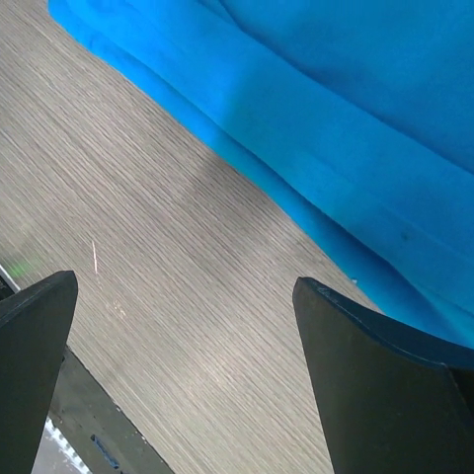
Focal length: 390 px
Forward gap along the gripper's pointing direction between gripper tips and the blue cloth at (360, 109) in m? ~0.048 metres
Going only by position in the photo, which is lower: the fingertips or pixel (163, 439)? pixel (163, 439)
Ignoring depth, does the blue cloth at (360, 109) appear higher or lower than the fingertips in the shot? higher
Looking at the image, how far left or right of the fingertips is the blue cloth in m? 0.067 metres right
